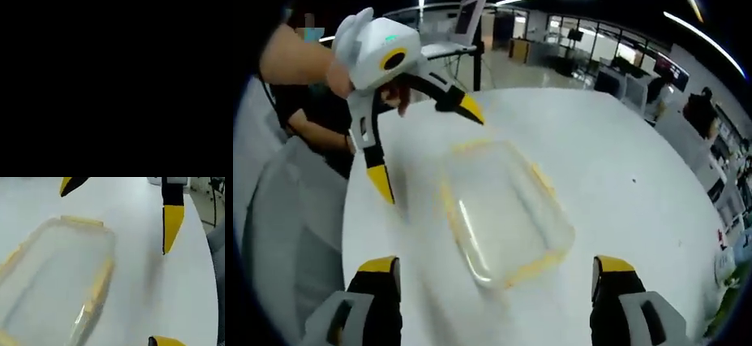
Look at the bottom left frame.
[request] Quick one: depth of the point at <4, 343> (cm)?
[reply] 15.3 cm
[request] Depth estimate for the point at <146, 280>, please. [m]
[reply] 0.244 m
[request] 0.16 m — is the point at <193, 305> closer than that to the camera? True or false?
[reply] false
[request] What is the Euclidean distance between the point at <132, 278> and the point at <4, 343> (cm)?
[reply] 20.5 cm
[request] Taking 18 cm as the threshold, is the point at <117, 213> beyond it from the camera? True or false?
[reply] true
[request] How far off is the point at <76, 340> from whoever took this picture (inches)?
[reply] 6.9 in
